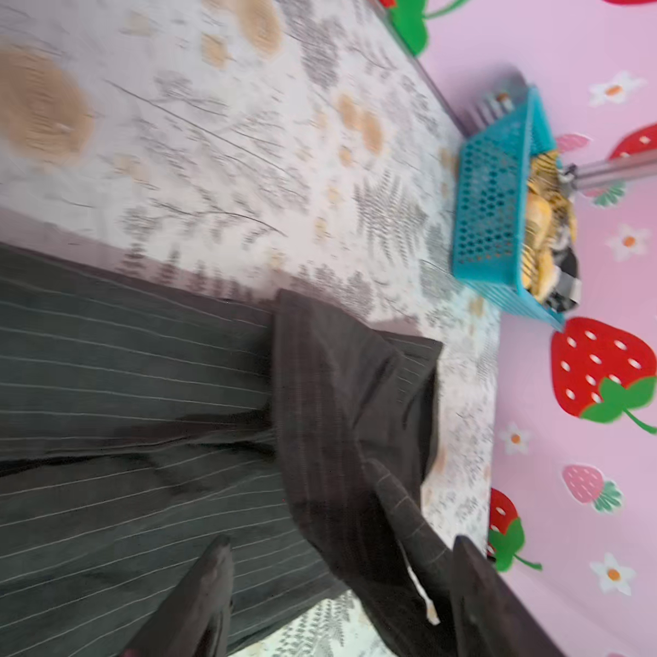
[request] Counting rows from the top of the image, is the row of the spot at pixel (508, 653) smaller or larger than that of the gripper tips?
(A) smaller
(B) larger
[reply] (B) larger
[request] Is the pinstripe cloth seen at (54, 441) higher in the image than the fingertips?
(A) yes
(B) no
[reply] (A) yes
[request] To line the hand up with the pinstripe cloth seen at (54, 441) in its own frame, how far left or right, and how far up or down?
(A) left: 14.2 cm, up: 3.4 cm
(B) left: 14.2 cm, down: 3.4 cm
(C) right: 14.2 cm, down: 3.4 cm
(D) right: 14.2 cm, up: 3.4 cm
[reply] (B) left: 14.2 cm, down: 3.4 cm
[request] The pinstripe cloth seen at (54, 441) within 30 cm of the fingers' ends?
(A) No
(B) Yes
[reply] (B) Yes
